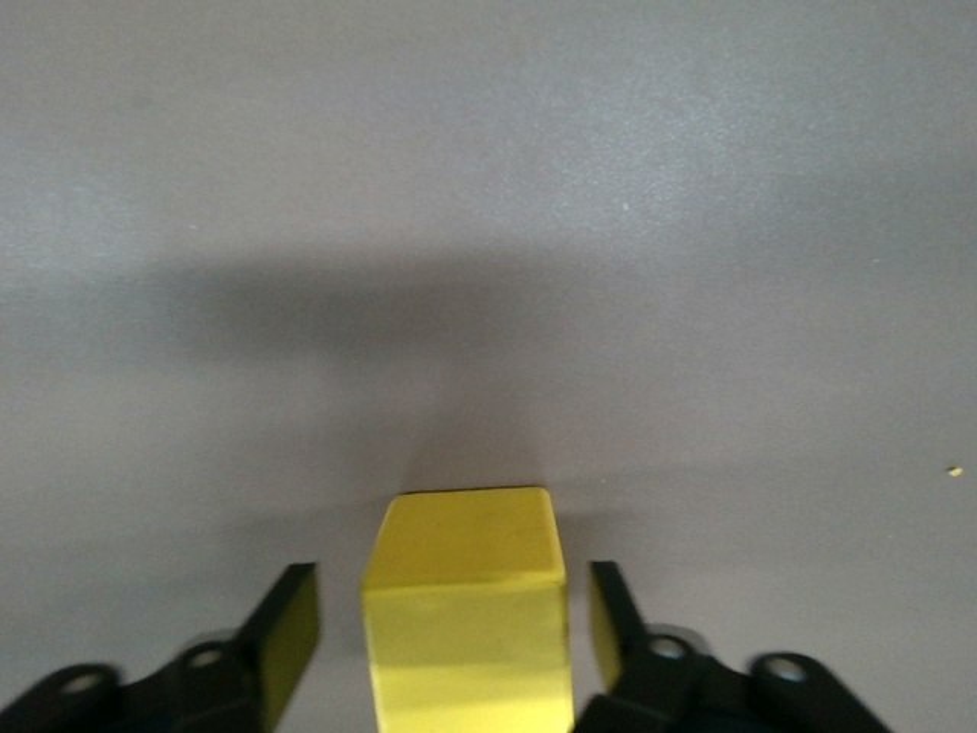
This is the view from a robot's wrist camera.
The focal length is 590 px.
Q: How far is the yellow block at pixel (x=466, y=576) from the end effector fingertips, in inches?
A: 1.0
